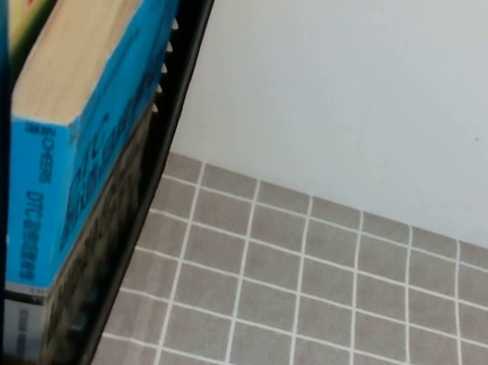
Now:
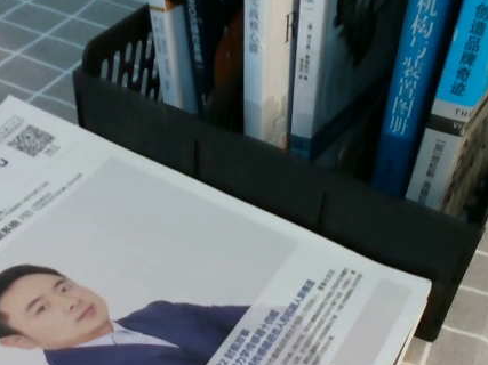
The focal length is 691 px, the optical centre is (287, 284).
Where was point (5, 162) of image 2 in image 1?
out of view
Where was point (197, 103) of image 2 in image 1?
out of view
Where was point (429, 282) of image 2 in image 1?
out of view
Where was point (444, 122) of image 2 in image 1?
[21, 296]
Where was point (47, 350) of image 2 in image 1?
out of view
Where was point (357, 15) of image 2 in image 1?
out of view
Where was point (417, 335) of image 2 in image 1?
out of view
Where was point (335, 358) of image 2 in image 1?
out of view
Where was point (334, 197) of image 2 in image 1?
out of view
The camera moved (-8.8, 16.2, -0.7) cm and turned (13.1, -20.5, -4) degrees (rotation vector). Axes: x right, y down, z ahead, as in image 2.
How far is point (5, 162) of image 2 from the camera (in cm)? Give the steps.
Match in image 1: out of view, so can't triangulate
Estimated depth ≈ 40.3 cm
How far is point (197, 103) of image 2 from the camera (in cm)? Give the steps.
Match in image 1: out of view, so can't triangulate
Estimated depth ≈ 46.4 cm
